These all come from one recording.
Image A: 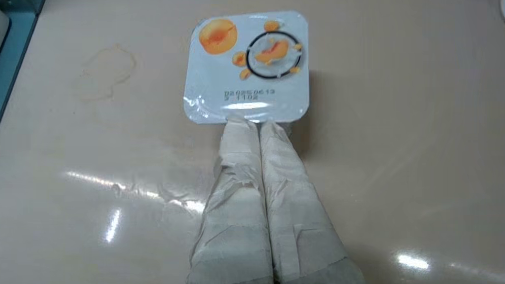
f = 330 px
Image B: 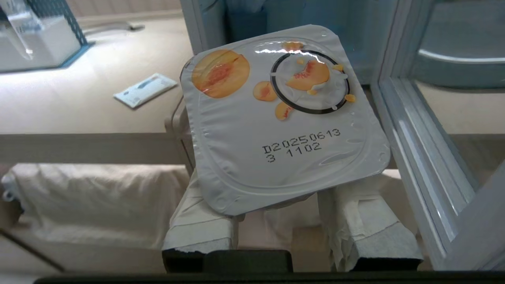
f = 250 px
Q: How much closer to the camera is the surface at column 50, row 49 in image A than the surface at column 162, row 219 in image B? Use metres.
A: 0.570
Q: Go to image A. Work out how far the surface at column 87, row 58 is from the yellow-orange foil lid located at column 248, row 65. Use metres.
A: 0.170
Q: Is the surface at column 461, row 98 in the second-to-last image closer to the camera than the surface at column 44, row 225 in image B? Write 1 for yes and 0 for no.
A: 1
